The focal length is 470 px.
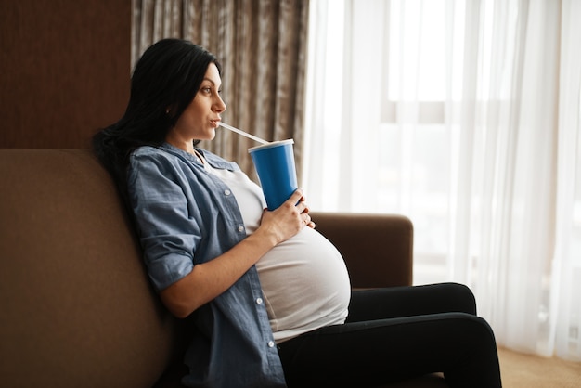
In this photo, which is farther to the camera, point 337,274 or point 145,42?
point 145,42

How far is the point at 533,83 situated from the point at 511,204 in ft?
1.79

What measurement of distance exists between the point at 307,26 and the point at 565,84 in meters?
1.17

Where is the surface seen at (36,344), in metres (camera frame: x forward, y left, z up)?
(0.69, 0.37, -0.22)

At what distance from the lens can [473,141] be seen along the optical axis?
2.16 m

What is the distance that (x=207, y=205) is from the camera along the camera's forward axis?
1052mm

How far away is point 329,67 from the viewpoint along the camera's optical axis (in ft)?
7.73

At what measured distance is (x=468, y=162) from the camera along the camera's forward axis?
218cm

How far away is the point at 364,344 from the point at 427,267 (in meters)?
1.49

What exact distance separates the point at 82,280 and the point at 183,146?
51 centimetres

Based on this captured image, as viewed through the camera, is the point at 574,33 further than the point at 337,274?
Yes

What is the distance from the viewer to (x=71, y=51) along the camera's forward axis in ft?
4.36

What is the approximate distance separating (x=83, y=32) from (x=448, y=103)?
1577 mm

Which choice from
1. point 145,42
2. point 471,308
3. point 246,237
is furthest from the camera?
point 145,42

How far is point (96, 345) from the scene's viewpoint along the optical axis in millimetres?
780

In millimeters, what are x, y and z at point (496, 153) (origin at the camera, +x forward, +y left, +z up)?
(2135, -931, 183)

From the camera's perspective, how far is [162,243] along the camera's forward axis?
914mm

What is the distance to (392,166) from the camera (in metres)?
2.34

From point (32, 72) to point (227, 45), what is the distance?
1180mm

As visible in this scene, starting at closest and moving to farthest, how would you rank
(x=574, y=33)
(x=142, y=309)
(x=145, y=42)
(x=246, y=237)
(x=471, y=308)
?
1. (x=142, y=309)
2. (x=246, y=237)
3. (x=471, y=308)
4. (x=574, y=33)
5. (x=145, y=42)

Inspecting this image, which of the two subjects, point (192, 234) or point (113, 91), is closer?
point (192, 234)

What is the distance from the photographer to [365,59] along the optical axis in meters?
2.30

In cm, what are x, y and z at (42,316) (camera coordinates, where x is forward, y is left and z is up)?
(71, 37, -19)
